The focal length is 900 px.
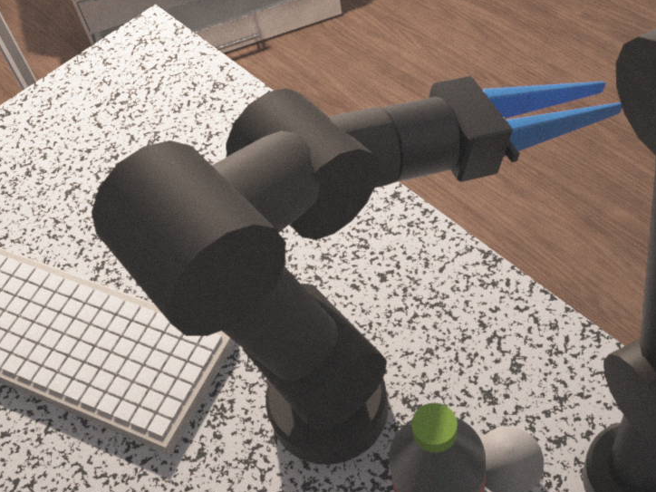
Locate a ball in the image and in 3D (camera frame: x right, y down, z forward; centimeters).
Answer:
(512, 461), at (14.6, 17.1, 71.0)

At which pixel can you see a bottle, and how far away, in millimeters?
[438, 470], 607 millimeters

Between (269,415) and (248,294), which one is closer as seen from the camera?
(248,294)

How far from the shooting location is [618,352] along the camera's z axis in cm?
58.0

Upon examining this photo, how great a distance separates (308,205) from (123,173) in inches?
6.26

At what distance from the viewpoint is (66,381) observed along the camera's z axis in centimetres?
85.0

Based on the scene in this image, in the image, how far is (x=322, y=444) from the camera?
0.760 m

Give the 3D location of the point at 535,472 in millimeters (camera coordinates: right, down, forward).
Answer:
(166, 181, 715)

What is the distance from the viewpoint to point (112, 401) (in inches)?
32.73

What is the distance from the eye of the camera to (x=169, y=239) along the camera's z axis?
0.496m

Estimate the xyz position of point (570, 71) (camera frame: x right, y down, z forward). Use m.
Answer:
(0.557, -0.402, 2.065)

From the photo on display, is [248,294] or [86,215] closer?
[248,294]

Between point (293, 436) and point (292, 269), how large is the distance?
201mm

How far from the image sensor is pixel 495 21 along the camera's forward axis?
2195 mm

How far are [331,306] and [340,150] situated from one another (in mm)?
146

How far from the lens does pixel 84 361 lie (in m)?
0.864

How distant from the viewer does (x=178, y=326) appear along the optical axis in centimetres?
51.4

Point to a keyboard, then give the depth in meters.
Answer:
(87, 349), 0.869 meters

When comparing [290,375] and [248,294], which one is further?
[290,375]

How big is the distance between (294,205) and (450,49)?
5.384 feet
